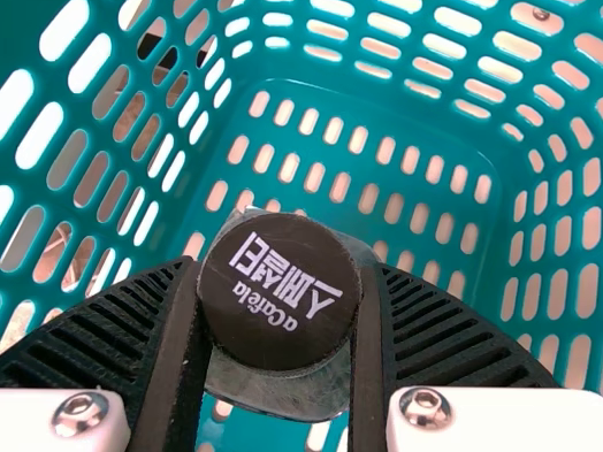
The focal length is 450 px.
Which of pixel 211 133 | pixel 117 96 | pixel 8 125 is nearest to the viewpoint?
pixel 8 125

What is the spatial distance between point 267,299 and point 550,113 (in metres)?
0.226

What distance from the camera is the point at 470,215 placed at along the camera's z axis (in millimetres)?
297

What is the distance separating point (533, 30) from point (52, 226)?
0.242 m

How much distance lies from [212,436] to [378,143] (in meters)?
0.211

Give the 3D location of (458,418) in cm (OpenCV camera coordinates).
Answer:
(2.3, 2.8, 6.5)

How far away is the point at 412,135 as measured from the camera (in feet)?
1.020

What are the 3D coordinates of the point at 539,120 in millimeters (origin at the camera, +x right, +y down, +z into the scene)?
(141, -63, 262)

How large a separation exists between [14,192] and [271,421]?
0.178m

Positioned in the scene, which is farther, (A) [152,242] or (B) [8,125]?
(A) [152,242]

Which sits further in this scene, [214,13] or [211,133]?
[211,133]

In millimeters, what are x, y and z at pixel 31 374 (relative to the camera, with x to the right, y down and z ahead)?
(-48, 27, 81)

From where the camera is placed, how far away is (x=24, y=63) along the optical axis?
142 mm

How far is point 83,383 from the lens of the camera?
0.268 ft

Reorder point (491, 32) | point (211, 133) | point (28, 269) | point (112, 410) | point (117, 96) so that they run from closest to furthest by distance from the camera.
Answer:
point (112, 410) < point (28, 269) < point (117, 96) < point (491, 32) < point (211, 133)

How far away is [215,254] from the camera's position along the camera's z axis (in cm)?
11.0

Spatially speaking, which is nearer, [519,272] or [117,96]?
[117,96]

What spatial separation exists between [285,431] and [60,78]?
208 millimetres

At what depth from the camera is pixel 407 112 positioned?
12.14 inches

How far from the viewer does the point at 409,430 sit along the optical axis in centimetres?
6.3

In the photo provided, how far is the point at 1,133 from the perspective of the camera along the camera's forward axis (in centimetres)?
14.3

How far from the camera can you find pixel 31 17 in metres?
0.138

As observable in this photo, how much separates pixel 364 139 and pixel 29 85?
207mm
